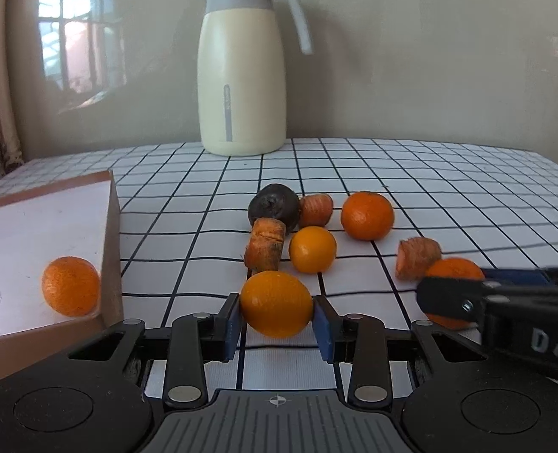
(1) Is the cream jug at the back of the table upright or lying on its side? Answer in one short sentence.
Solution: The cream jug is standing upright.
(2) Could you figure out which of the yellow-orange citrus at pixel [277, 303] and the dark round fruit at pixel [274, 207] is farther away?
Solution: The dark round fruit
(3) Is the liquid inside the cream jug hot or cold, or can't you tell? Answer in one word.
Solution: Unknown
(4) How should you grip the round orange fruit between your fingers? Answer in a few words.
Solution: Gently, without squashing it.
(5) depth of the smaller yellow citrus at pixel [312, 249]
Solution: 7.9 in
